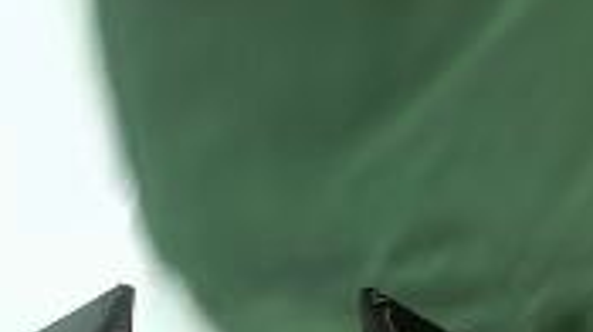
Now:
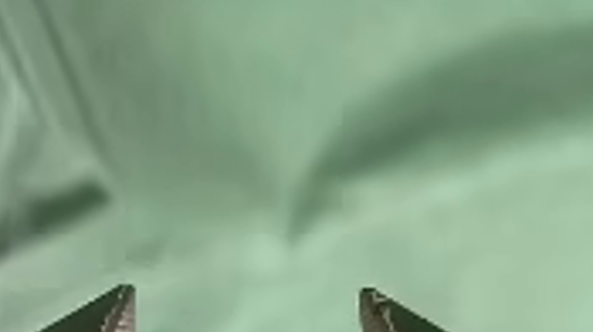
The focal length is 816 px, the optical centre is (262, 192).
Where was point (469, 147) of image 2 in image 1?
out of view
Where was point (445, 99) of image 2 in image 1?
out of view
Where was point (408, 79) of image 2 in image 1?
out of view
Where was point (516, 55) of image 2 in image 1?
out of view
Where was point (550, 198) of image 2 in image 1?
out of view
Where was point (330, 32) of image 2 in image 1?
out of view
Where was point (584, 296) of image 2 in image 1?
out of view
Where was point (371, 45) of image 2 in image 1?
out of view
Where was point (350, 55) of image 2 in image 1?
out of view
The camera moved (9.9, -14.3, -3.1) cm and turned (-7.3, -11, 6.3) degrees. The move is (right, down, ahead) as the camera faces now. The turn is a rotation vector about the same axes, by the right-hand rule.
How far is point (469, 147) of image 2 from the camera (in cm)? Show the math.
Same point in image 1: out of view, so can't triangulate
Estimated depth ≈ 23.0 cm
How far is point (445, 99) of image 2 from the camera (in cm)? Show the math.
Same point in image 1: out of view, so can't triangulate
Estimated depth ≈ 21.6 cm
